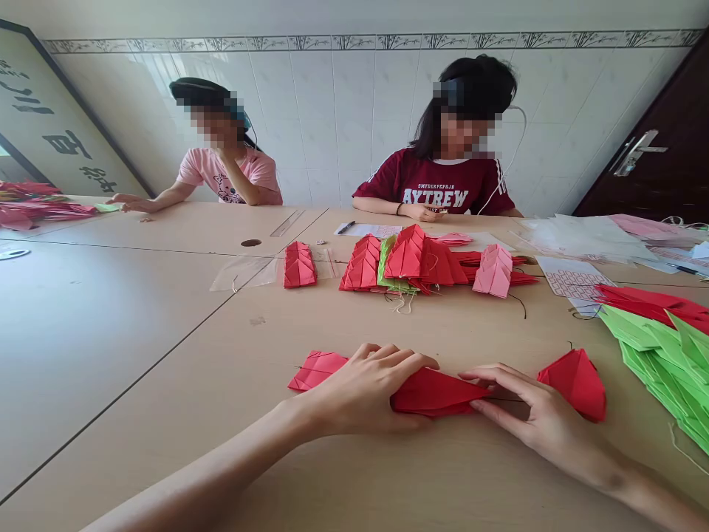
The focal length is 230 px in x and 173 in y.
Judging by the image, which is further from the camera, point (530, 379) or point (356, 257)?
point (356, 257)

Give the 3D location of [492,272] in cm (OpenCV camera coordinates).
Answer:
(27.2, 1.8, 44.1)

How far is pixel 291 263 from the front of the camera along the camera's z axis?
1.675 feet

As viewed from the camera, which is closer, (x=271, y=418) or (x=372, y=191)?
(x=271, y=418)

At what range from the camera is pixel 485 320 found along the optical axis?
36.4 cm

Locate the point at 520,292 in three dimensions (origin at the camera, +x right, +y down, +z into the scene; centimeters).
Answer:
(32.4, 6.7, 43.5)

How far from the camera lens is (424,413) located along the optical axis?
22.1 centimetres

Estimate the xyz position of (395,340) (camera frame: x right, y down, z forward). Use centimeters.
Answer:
(5.9, 14.3, 33.1)

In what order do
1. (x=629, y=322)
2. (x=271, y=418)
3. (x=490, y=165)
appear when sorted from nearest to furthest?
(x=271, y=418) < (x=629, y=322) < (x=490, y=165)

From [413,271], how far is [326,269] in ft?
0.67

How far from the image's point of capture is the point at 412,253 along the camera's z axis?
418 mm

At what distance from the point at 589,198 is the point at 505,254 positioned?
2103mm

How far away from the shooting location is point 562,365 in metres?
0.27

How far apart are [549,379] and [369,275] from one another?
30.7 centimetres

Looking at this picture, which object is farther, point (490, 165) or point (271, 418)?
point (490, 165)

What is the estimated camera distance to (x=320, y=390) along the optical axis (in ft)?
0.73

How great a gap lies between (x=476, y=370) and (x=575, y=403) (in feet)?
0.41

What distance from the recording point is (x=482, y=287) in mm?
414

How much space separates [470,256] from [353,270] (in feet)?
0.92

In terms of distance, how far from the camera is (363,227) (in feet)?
2.48

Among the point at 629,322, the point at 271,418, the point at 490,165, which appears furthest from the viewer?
the point at 490,165

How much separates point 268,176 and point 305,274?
787 mm

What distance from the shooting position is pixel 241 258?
0.57 m
